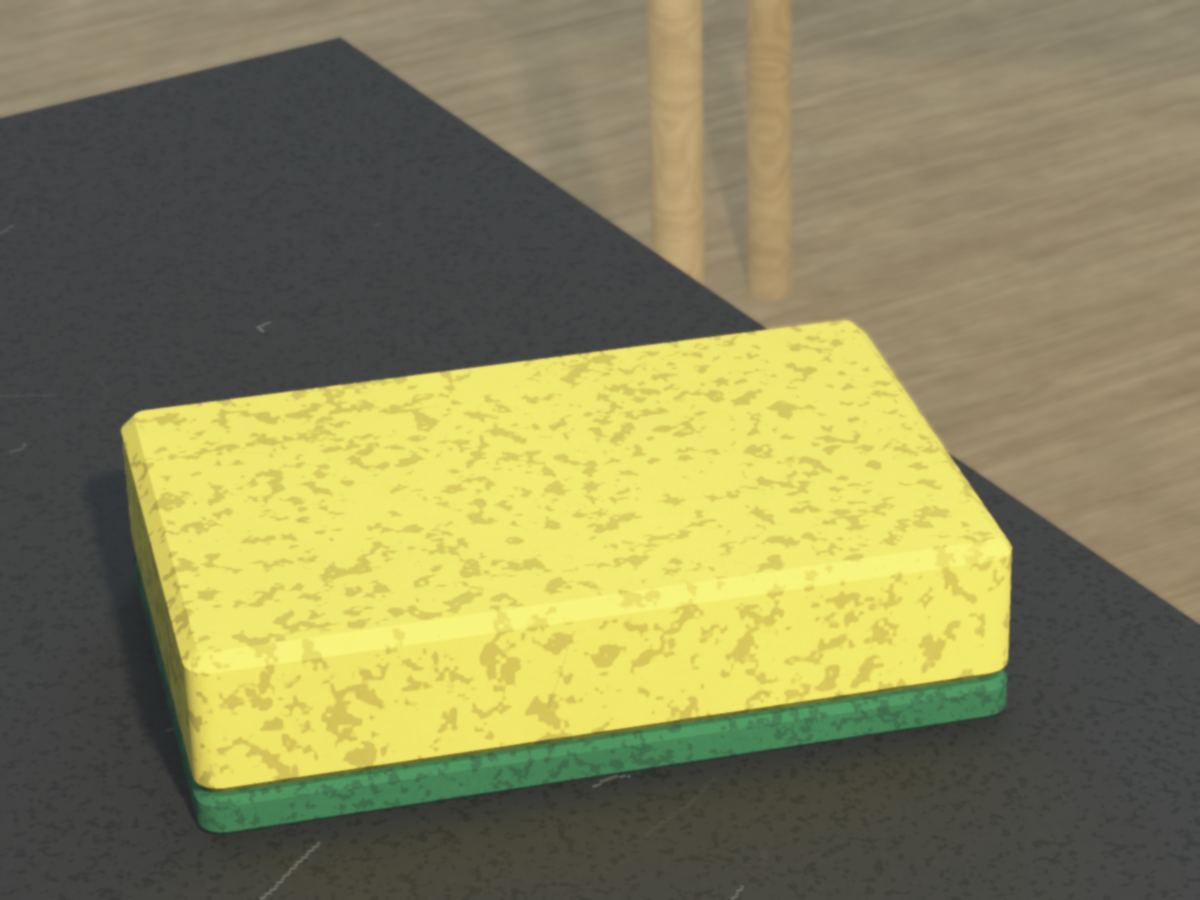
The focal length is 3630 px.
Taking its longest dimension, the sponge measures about 11.7 centimeters.
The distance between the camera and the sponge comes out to 48.7 centimeters.
